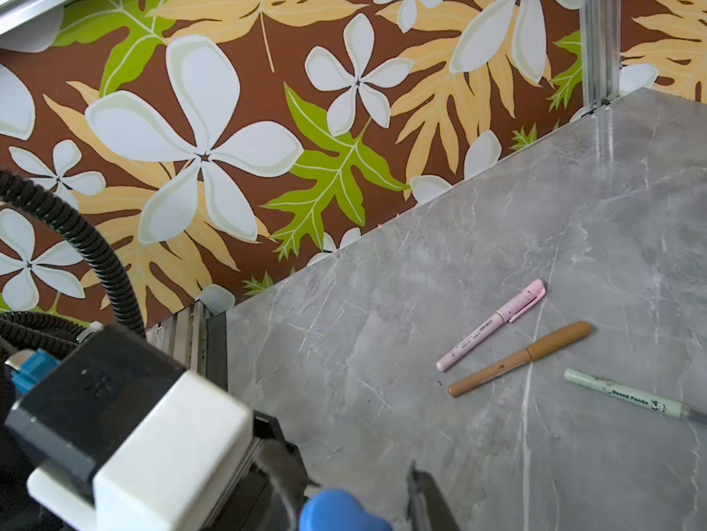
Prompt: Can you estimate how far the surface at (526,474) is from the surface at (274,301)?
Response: approx 38.5 cm

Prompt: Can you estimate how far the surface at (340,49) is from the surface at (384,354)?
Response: approx 37.3 cm

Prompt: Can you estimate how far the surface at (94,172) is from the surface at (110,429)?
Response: approx 54.1 cm

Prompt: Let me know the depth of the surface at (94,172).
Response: Maybe 53.3 cm.

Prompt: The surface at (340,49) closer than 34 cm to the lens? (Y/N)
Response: N

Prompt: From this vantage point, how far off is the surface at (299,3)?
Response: Its depth is about 50.8 cm.

